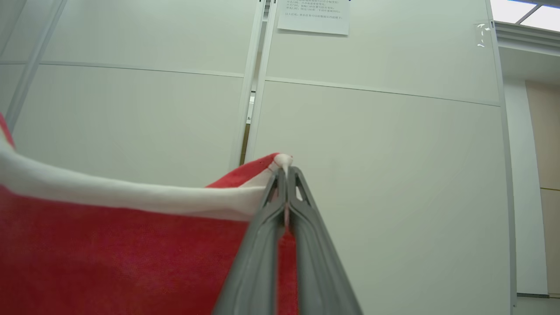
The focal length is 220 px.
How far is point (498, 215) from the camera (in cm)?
75.5
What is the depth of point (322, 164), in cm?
82.8
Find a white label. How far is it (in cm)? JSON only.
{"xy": [308, 15], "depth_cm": 99.4}
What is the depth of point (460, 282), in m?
0.703
